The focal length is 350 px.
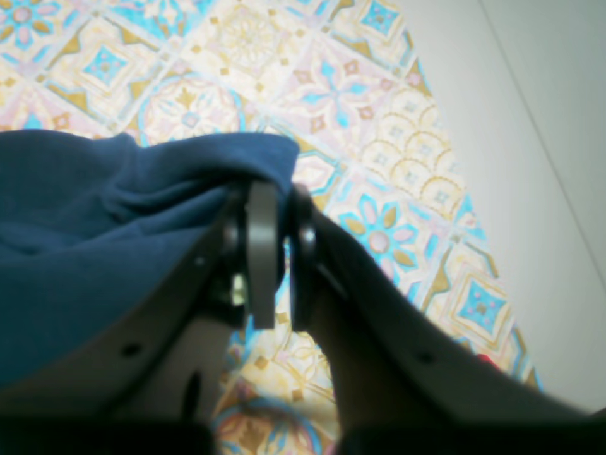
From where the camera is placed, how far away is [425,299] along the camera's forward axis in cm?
26.5

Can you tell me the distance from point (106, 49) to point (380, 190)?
259 millimetres

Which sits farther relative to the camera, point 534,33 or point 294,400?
point 534,33

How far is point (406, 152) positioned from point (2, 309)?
0.305 meters

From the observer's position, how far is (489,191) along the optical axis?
292 millimetres

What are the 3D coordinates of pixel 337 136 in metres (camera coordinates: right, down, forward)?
(0.028, -0.075, 0.288)

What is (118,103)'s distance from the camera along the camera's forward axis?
0.271m

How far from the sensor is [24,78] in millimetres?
265

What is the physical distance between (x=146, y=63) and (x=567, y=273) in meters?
0.380

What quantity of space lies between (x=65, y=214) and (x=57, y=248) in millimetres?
23

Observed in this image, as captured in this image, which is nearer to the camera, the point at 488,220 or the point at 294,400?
the point at 294,400

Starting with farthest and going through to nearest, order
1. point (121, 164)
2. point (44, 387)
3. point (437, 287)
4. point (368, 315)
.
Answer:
point (437, 287) → point (121, 164) → point (368, 315) → point (44, 387)

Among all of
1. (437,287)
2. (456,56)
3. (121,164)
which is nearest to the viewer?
(121,164)

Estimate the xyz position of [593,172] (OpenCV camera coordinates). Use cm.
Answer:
(24.4, -4.6, 31.0)

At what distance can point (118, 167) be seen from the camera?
0.220 metres

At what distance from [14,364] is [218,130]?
0.210 m

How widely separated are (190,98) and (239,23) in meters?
0.085

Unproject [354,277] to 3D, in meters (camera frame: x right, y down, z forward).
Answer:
(0.011, 0.011, 0.078)

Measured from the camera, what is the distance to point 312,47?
0.305m

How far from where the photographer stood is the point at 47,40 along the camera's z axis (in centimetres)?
27.5

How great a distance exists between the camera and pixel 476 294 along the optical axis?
27.0 cm

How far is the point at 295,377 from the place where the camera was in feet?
0.795

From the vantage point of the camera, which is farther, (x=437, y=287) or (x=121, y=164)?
(x=437, y=287)
